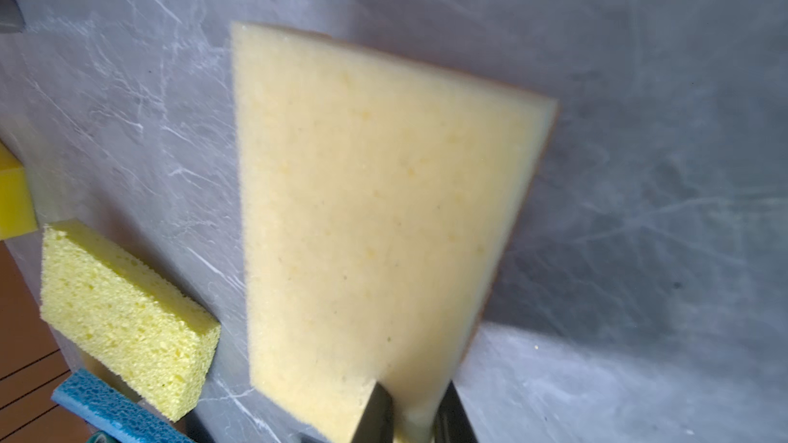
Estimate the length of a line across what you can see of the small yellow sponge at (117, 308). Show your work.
Real span ≈ 12.6 cm
Edges: (43, 250), (204, 378)
Span in pixels = √((204 - 43)² + (378 - 250)²) = 206 px
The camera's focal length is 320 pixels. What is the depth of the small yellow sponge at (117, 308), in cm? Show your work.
Distance from the camera = focal length × real span / span in pixels = 320 × 12.6 / 206 = 19.6 cm
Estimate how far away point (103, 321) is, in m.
0.209
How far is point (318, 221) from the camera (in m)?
0.082
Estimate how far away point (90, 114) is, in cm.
19.8
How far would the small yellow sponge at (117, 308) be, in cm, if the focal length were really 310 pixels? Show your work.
Distance from the camera = focal length × real span / span in pixels = 310 × 12.6 / 206 = 19.0 cm
